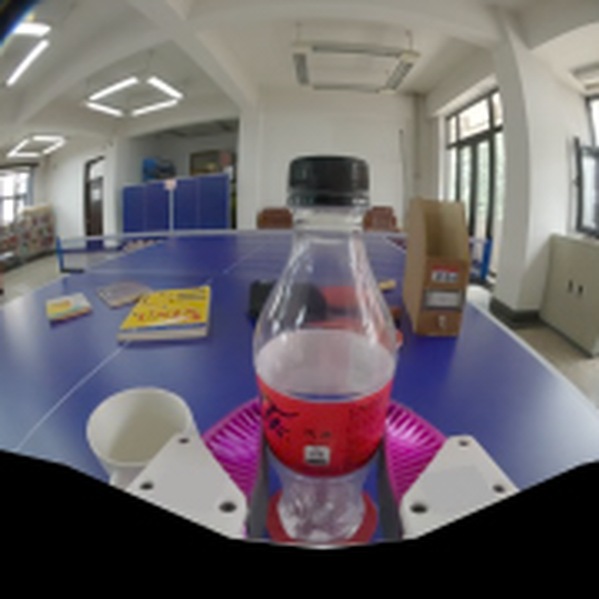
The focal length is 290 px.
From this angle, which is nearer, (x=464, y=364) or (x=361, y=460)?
(x=361, y=460)

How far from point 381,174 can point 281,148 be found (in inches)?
88.46

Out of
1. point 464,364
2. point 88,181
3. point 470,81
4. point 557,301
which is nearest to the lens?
point 464,364

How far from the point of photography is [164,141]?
25.117ft

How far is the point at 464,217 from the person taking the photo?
485 mm

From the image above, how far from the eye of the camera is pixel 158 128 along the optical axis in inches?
223.81

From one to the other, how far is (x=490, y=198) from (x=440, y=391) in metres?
4.253

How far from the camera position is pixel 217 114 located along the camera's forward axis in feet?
18.152

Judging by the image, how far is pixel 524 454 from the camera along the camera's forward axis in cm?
20.8

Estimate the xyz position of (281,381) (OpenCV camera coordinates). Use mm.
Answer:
(-7, 31, 108)

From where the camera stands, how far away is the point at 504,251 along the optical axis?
96.59 inches

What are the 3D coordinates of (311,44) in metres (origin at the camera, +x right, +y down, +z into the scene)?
(0.065, -3.447, 2.796)

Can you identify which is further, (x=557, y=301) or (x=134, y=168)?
(x=134, y=168)

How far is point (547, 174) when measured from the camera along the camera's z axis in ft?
5.881

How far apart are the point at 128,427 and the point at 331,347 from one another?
0.210 m

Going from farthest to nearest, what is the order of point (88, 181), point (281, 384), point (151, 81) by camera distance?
point (88, 181) → point (151, 81) → point (281, 384)

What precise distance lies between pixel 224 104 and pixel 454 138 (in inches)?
199.42

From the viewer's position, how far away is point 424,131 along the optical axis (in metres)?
5.193

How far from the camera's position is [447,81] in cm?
360.8

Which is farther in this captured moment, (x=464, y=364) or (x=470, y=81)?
(x=470, y=81)

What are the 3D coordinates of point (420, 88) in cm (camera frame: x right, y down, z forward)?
(247.5, -445.5, 451.6)

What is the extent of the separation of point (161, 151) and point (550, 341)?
10.408 m

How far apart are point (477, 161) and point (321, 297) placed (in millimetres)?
5071
